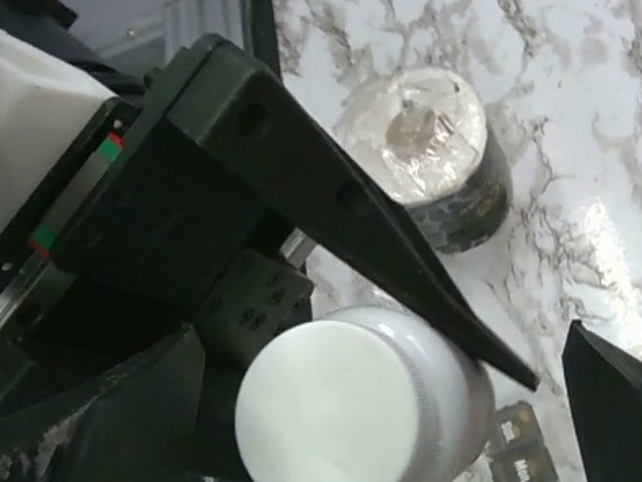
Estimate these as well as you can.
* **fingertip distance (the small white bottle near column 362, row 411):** 2.7 cm
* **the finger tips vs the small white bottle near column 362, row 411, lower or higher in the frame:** higher
